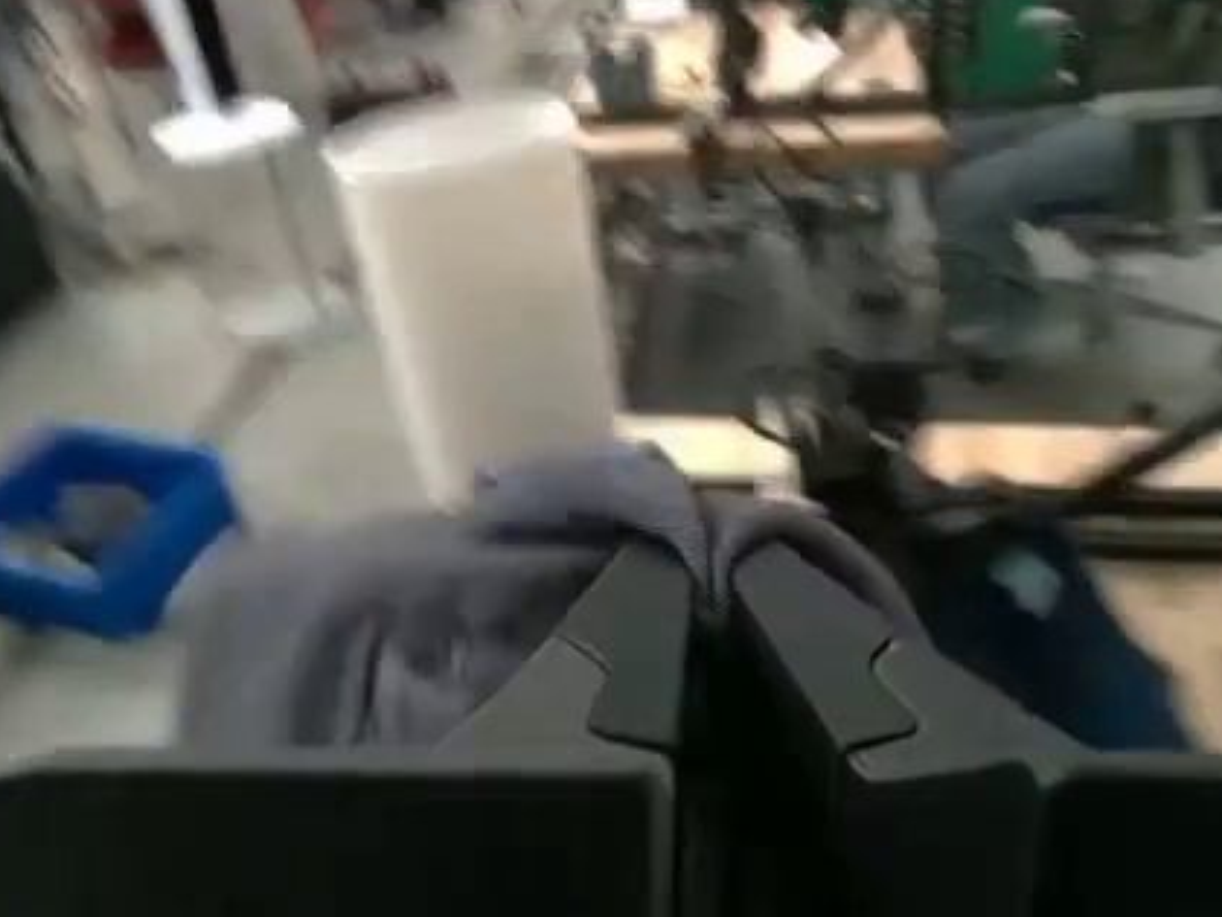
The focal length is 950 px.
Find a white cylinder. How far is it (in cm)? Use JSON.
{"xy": [461, 176], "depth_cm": 53.5}
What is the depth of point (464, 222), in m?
0.549
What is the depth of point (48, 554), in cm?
209.8
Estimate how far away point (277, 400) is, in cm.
277.2
